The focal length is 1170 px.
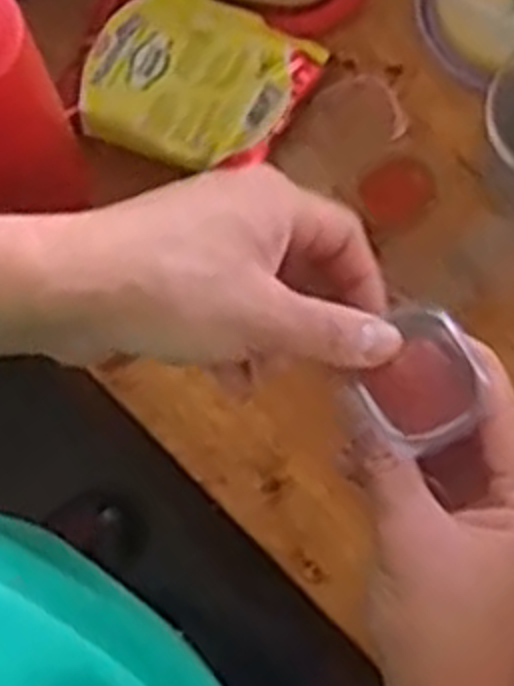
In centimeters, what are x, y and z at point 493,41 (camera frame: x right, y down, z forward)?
(12.8, -16.4, 61.7)

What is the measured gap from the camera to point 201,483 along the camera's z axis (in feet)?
2.142

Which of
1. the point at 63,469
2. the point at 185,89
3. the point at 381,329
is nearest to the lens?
the point at 381,329

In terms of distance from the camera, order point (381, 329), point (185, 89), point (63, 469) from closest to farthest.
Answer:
point (381, 329)
point (185, 89)
point (63, 469)

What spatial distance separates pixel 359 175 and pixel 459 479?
268mm

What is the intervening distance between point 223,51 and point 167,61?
34 mm

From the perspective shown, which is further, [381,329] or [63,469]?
[63,469]

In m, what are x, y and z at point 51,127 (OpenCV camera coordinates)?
(-0.106, -0.112, 0.609)

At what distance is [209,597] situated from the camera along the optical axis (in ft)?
2.684

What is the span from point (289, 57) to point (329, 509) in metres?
0.264

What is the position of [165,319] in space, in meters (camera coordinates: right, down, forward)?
(-0.030, -0.008, 0.390)

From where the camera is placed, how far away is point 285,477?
0.655 m

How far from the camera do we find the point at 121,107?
69.0 cm

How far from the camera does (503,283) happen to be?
2.200ft

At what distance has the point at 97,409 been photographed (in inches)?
31.74

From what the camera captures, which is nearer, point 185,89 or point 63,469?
point 185,89

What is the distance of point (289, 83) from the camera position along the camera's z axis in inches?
26.99

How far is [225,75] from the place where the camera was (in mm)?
688

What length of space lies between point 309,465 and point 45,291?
30.6 centimetres

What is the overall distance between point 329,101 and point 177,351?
34.9 centimetres

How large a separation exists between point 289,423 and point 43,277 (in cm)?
31.2

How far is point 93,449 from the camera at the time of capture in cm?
81.2
